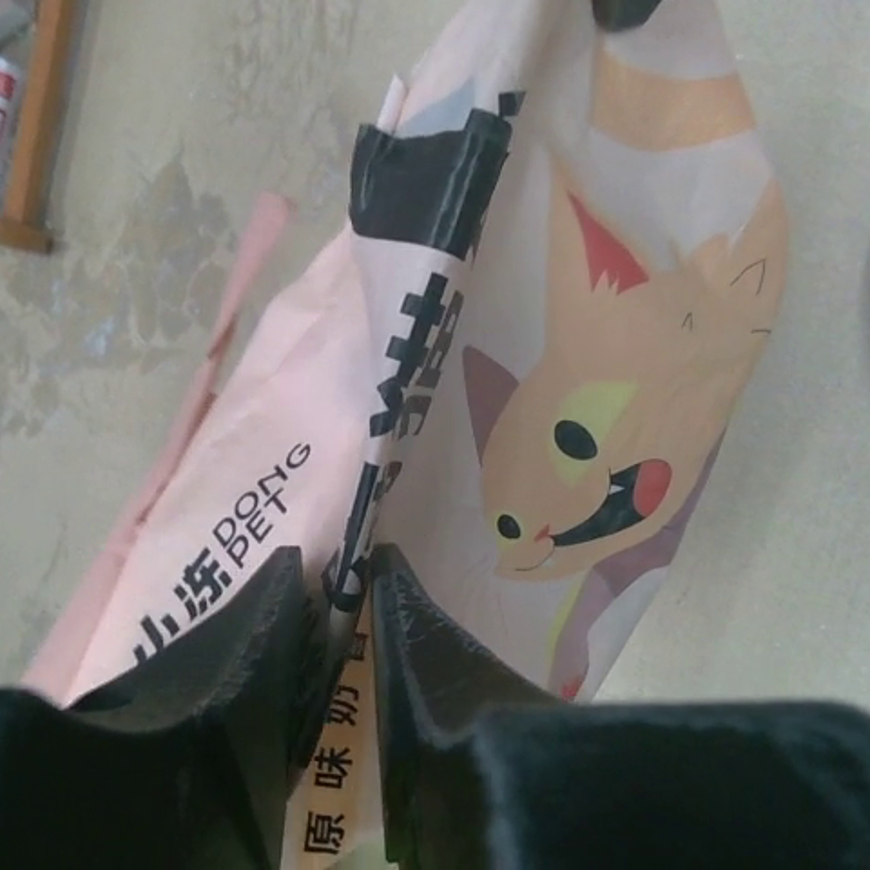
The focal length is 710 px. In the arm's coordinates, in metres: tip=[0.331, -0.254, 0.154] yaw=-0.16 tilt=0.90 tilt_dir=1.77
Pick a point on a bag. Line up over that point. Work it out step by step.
Bag: at (493, 385)
Spot straight below the gripper: (494, 502)
Offset right in the picture ≈ 0.033 m
Offset up in the picture ≈ 0.036 m
Picture right, in the arm's axes = (cos(yaw), sin(yaw)) = (cos(-0.16), sin(-0.16)) = (0.987, -0.159)
Picture up, in the arm's axes = (-sin(yaw), cos(yaw)) = (0.159, 0.987)
Move = offset right · picture right + offset up · picture up = 0.033 · (0.987, -0.159) + 0.036 · (0.159, 0.987) = (0.038, 0.030) m
New position = tip + move = (0.331, -0.254) + (0.038, 0.030) = (0.369, -0.224) m
Distance to move = √(0.038² + 0.030²) = 0.048 m
Lined up before the move (within 0.02 m)? 0.048 ≥ 0.02, so no
